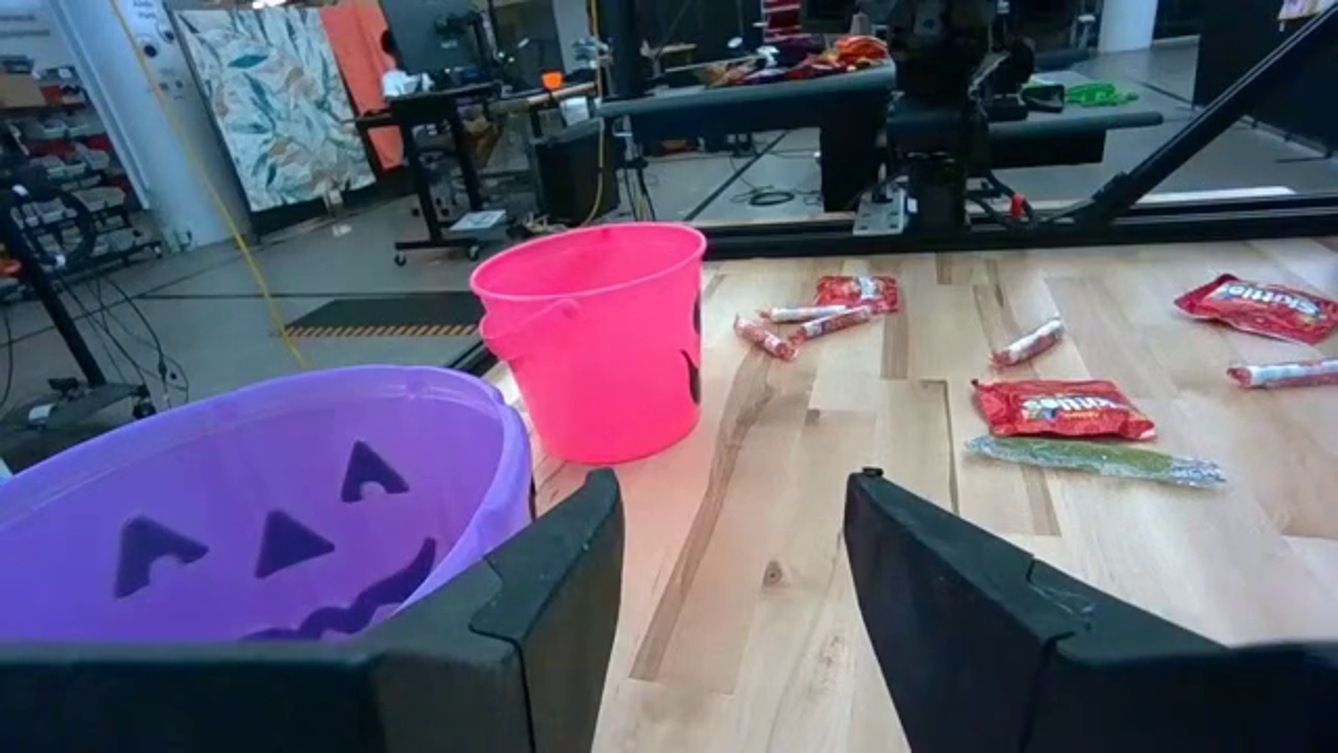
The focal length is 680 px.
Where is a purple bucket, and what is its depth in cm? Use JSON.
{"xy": [266, 513], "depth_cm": 25.4}
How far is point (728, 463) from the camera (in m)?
0.40
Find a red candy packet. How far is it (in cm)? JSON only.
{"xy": [1075, 408], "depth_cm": 38.9}
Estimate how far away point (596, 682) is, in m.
0.09
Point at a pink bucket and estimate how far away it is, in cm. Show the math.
Pixel: (582, 383)
Opposite edges: (486, 344), (699, 344)
Apparent span = 699 - 486 = 213 px
Real span ≈ 12.5 cm
Distance = focal length * real span / apparent span = 680 * 12.5 / 213 = 39.9 cm
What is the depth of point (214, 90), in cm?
508.6
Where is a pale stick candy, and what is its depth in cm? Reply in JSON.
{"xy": [1102, 459], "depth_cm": 35.5}
